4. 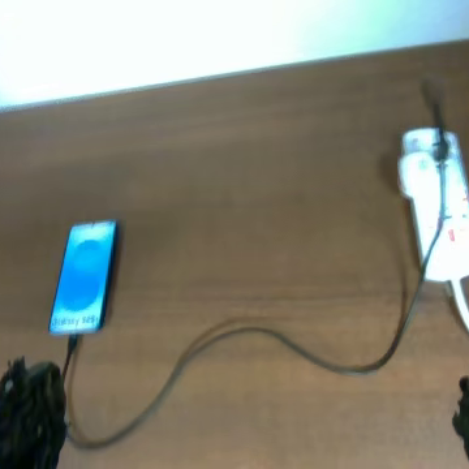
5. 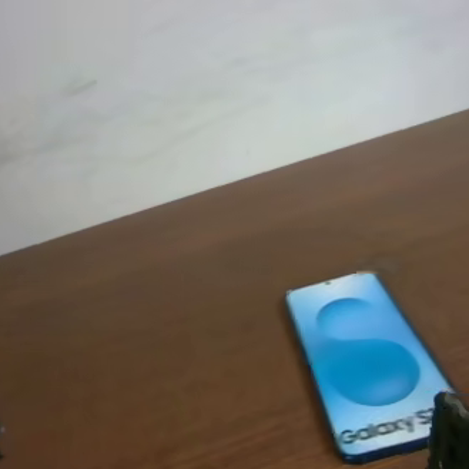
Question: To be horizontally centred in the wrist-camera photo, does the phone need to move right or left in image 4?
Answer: Right

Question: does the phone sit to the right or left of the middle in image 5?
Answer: Right

